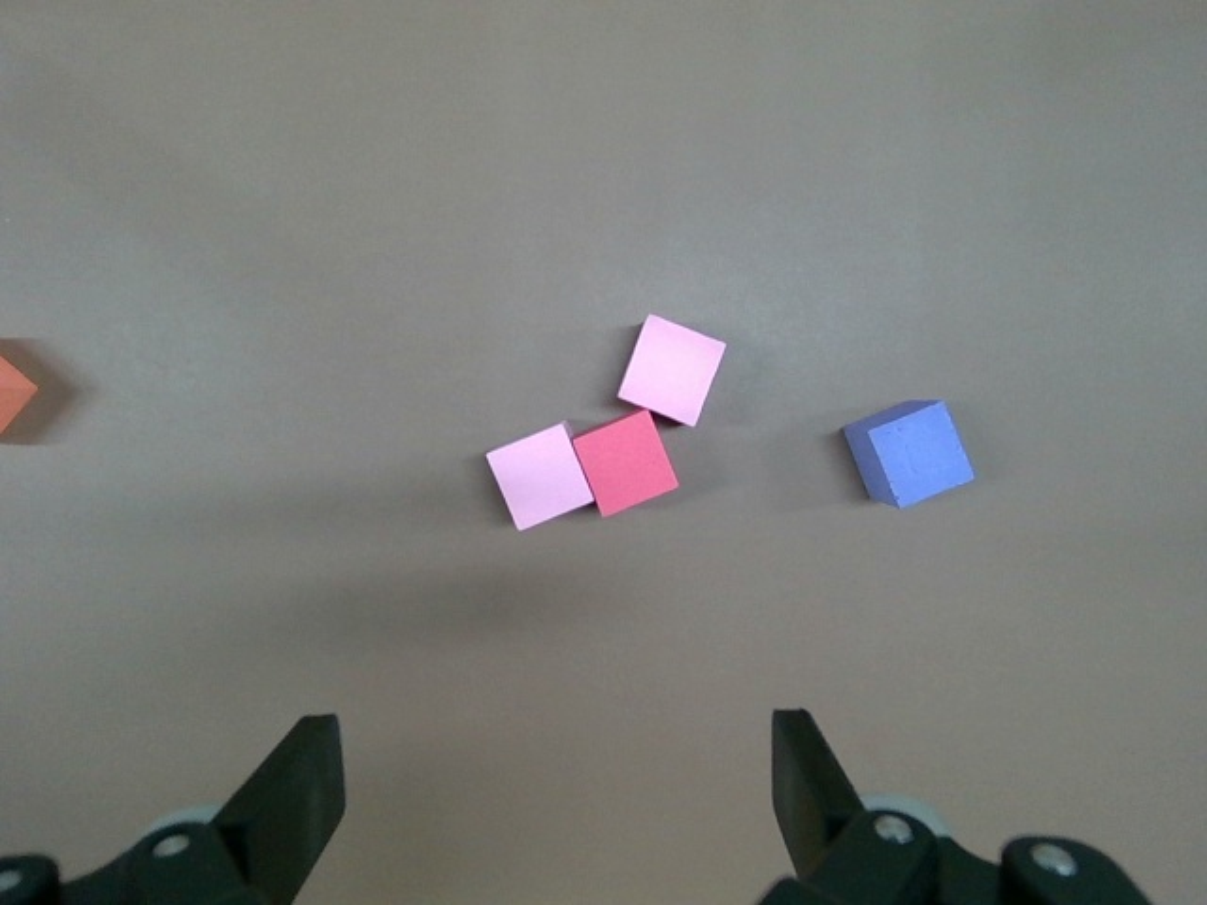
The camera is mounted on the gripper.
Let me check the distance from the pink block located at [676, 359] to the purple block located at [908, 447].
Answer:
6.9 in.
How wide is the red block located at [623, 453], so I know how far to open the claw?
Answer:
2.3 in.
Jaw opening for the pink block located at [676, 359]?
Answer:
2.3 in.
